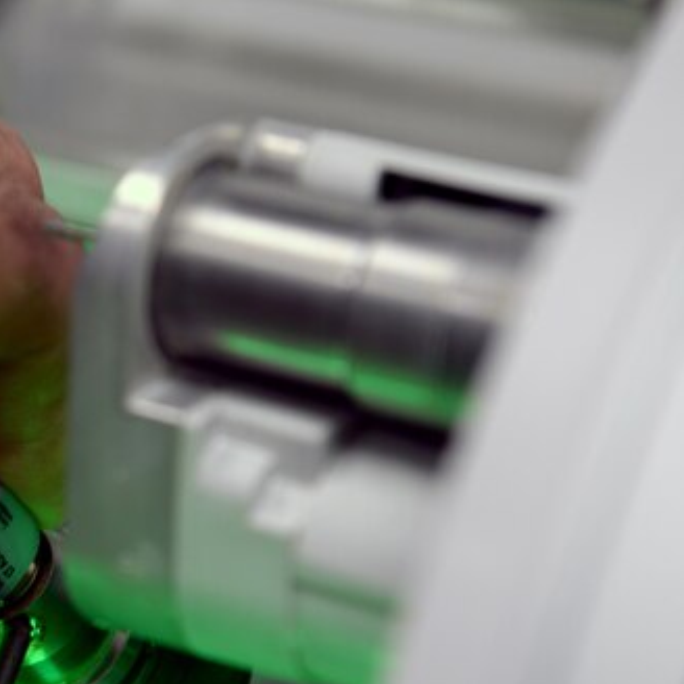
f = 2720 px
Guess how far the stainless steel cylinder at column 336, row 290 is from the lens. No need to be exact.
The depth is 54 cm.
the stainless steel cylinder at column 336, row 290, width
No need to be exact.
Best guess: 4 cm.
